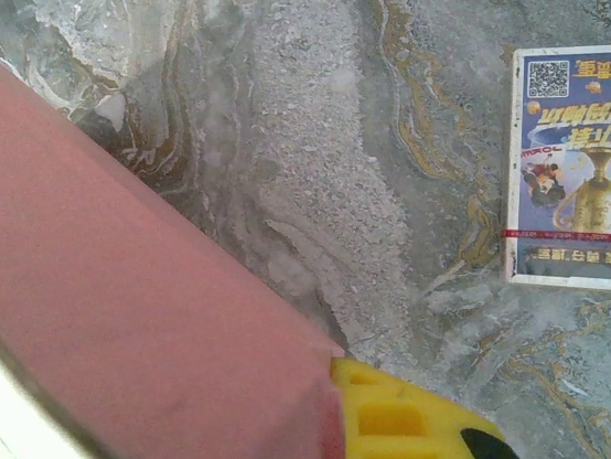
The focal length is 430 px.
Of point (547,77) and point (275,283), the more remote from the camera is point (275,283).
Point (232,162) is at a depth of 0.212 m.
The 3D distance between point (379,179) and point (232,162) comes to 0.073 m.
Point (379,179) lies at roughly 0.190 m from the camera.
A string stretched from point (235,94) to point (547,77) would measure 0.138 m.
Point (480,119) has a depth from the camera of 0.178 m.
